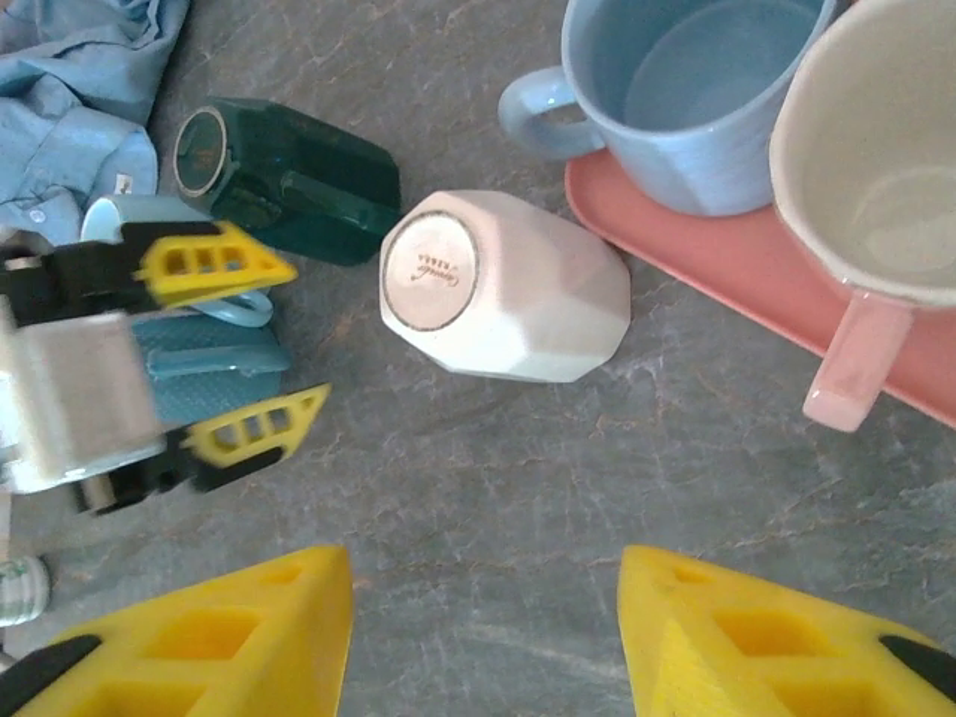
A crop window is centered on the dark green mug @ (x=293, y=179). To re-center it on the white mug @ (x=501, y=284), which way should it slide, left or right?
right

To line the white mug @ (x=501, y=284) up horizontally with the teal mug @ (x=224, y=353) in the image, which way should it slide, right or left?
left

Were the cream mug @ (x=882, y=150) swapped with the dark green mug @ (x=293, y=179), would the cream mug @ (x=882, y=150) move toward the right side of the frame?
no

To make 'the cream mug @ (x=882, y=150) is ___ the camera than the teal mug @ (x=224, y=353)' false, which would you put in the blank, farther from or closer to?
farther from

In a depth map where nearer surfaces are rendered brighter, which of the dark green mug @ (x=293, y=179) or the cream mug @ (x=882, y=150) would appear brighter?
the cream mug

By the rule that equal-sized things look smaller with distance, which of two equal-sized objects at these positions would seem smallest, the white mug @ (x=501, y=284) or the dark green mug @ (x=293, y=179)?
the dark green mug

